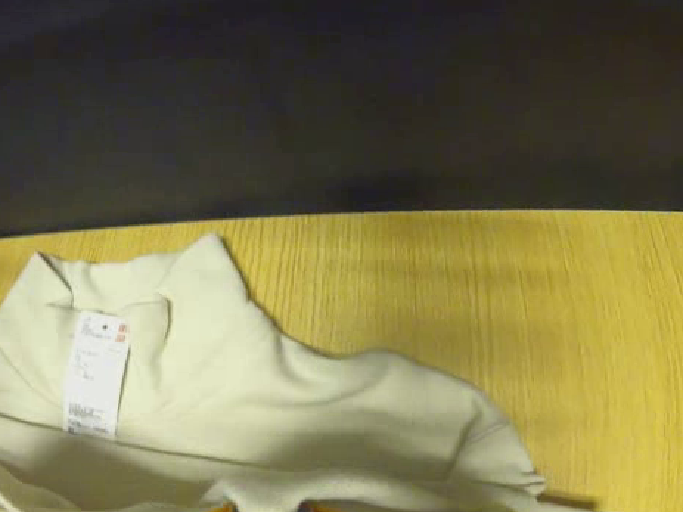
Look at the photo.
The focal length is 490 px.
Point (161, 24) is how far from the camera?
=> Point (161, 24) sits about 19.1 cm away.
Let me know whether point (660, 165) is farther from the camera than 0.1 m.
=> Yep
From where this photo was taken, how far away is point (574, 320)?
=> It's roughly 28.2 cm from the lens.
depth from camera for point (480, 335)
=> Close to 28.0 cm.
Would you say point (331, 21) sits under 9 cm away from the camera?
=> Nope
